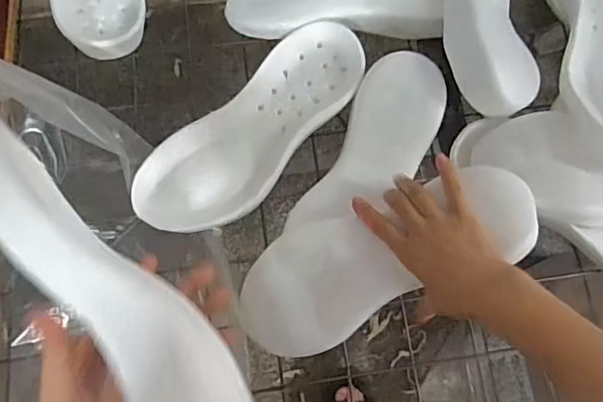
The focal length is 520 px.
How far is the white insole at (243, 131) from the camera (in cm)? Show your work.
Opposite edges: (144, 222), (359, 39)
Real size ≈ 30.7 cm
Size in the image = √((359 − 144)² + (222 − 39)²) = 282 px
Depth = focal length × real size ÷ size in the image = 520 × 30.7 ÷ 282 = 56.6 cm
